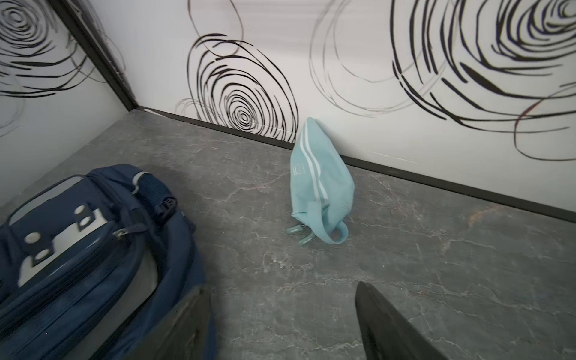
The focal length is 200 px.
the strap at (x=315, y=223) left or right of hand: right
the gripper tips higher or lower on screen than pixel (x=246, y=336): higher
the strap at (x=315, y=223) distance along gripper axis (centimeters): 16.7
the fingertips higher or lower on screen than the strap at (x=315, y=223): lower
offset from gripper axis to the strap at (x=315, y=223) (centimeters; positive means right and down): [5.1, 9.5]
